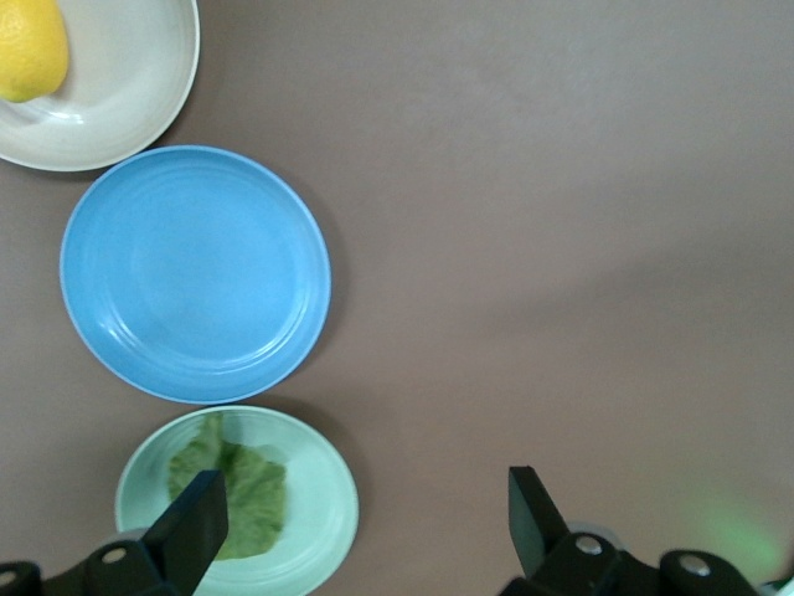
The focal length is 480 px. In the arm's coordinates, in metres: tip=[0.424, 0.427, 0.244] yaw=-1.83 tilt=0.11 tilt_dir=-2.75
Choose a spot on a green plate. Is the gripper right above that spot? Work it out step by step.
Green plate: pixel (315, 540)
Spot straight below the gripper: (364, 312)
Gap right in the image ≈ -0.050 m
Gap up in the image ≈ -0.207 m
Image right, in the arm's axes = (cos(yaw), sin(yaw)) = (cos(-1.83), sin(-1.83)) = (-0.256, -0.967)
Image up, in the arm's axes = (-sin(yaw), cos(yaw)) = (0.967, -0.256)
Move = gap right × image right + gap up × image up = -0.050 × (-0.256, -0.967) + (-0.207) × (0.967, -0.256) = (-0.187, 0.101) m
Goal = tip + move = (0.424, 0.427) + (-0.187, 0.101) = (0.237, 0.528) m
Distance to move = √((-0.187)² + 0.101²) = 0.213 m
Lined up (within 0.02 m)? 0.213 ≥ 0.02, so no
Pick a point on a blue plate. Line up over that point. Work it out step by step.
Blue plate: pixel (196, 270)
Spot straight below the gripper: (364, 312)
Gap right in the image ≈ -0.133 m
Gap up in the image ≈ 0.040 m
Image right, in the arm's axes = (cos(yaw), sin(yaw)) = (cos(-1.83), sin(-1.83)) = (-0.256, -0.967)
Image up, in the arm's axes = (-sin(yaw), cos(yaw)) = (0.967, -0.256)
Move = gap right × image right + gap up × image up = -0.133 × (-0.256, -0.967) + 0.040 × (0.967, -0.256) = (0.073, 0.118) m
Goal = tip + move = (0.424, 0.427) + (0.073, 0.118) = (0.497, 0.545) m
Distance to move = √(0.073² + 0.118²) = 0.139 m
Lined up before moving (within 0.02 m)? 0.139 ≥ 0.02, so no
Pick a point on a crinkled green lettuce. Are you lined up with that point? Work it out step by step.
Crinkled green lettuce: pixel (254, 478)
Spot straight below the gripper: (364, 312)
Gap right in the image ≈ -0.099 m
Gap up in the image ≈ -0.141 m
Image right, in the arm's axes = (cos(yaw), sin(yaw)) = (cos(-1.83), sin(-1.83)) = (-0.256, -0.967)
Image up, in the arm's axes = (-sin(yaw), cos(yaw)) = (0.967, -0.256)
Move = gap right × image right + gap up × image up = -0.099 × (-0.256, -0.967) + (-0.141) × (0.967, -0.256) = (-0.111, 0.132) m
Goal = tip + move = (0.424, 0.427) + (-0.111, 0.132) = (0.313, 0.559) m
Distance to move = √((-0.111)² + 0.132²) = 0.172 m
Lined up (within 0.02 m)? 0.172 ≥ 0.02, so no
